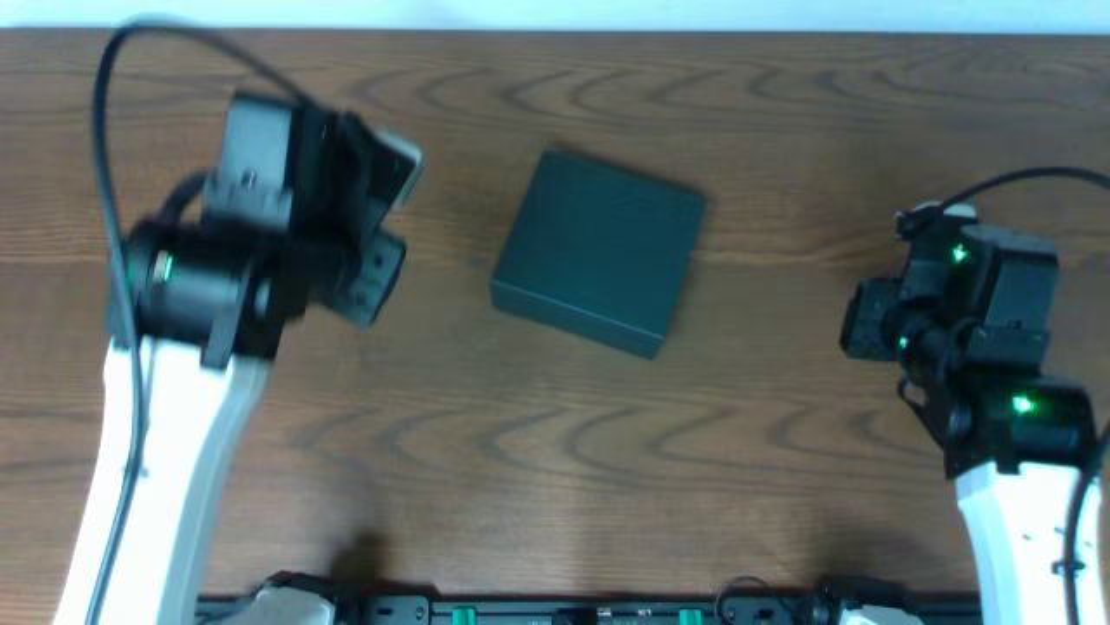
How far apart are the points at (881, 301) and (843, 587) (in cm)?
25.8
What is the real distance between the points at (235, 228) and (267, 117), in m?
0.07
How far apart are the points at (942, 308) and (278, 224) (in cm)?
44.0
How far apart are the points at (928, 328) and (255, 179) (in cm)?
47.5
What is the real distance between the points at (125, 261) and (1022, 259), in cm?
51.5
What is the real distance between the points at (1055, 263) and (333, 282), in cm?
46.0
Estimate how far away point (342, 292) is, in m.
0.57
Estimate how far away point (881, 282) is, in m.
0.66
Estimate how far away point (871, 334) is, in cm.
64.6
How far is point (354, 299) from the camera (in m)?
0.56
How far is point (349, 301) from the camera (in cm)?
56.6
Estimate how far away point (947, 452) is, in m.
0.51
